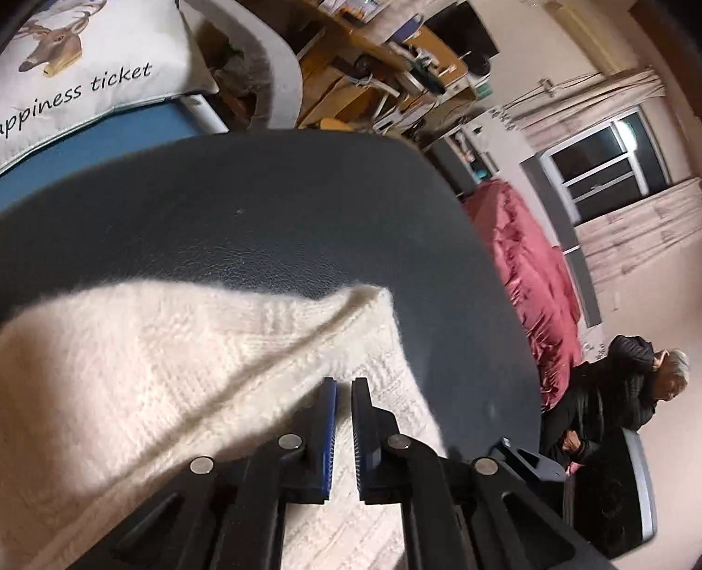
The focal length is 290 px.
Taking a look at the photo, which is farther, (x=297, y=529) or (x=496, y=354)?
(x=496, y=354)

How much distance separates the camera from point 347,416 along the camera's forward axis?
11.4 cm

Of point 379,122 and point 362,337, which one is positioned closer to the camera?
point 362,337

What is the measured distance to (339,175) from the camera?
0.21m

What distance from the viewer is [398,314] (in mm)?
191

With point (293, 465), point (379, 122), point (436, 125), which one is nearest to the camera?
point (293, 465)

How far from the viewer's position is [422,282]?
0.753 ft

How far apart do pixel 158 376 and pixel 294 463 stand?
51 millimetres

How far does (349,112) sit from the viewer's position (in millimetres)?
1008

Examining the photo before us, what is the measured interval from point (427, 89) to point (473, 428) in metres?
1.45

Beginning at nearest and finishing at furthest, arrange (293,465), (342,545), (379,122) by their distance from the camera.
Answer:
(293,465) < (342,545) < (379,122)

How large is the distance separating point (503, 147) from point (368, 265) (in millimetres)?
2483

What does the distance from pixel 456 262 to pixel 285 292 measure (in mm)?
225

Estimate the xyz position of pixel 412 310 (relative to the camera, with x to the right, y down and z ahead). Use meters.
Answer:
(0.046, 0.018, 0.206)

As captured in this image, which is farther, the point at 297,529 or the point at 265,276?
the point at 265,276

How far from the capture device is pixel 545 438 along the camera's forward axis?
0.69 metres

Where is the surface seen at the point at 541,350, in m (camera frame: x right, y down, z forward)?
(0.592, 0.189, 0.717)

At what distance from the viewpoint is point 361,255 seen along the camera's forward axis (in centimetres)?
18.9

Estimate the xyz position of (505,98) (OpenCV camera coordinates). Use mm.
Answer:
(1359, -1683, 1834)

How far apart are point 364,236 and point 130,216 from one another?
0.15m

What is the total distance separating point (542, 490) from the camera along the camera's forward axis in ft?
0.43

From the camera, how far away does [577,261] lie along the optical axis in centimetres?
203.9

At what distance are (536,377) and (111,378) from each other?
21.95 inches
